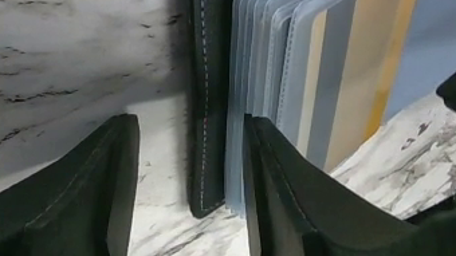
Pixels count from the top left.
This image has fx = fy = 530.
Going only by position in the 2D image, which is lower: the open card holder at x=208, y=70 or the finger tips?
The finger tips.
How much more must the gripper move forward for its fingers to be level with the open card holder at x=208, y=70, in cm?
1.1 cm.
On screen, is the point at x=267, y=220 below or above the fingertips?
Below.
